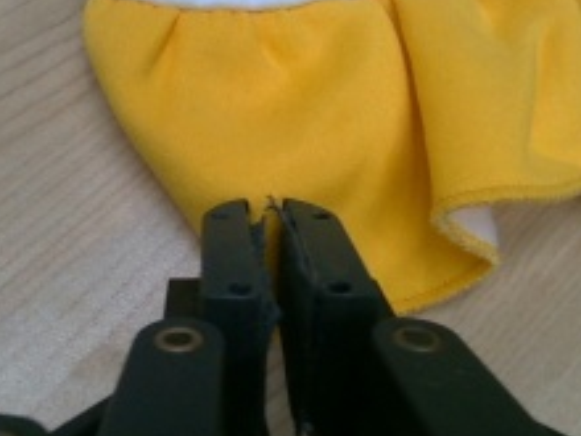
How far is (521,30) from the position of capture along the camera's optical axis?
12.7cm

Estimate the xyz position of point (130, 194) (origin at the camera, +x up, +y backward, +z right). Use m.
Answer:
(0.005, -0.116, -0.033)

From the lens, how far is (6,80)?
0.12 meters

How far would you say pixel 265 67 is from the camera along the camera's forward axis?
0.11 meters

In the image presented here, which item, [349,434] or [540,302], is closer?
[349,434]

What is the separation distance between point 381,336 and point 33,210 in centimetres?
7.5

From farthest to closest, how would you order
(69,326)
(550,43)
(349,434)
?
(550,43) → (69,326) → (349,434)

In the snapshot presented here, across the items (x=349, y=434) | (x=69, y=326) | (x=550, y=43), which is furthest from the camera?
(x=550, y=43)

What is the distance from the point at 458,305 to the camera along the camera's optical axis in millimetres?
112

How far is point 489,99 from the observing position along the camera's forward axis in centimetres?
10.8

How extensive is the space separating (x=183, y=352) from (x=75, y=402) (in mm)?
47

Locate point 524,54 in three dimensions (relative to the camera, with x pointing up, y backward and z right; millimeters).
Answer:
(32, -121, 45)

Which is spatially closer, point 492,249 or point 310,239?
point 310,239

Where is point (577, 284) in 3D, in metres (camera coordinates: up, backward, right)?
(-0.014, -0.133, 0.061)

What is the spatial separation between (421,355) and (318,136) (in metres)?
0.05

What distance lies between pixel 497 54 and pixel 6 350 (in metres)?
0.11

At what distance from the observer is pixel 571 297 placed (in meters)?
0.13

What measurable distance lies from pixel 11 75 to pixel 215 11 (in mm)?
47

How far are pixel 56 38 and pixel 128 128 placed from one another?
3.7 centimetres

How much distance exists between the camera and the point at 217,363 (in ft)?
0.21

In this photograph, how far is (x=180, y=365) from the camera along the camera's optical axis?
6.3 centimetres

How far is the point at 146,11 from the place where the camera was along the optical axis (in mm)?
117
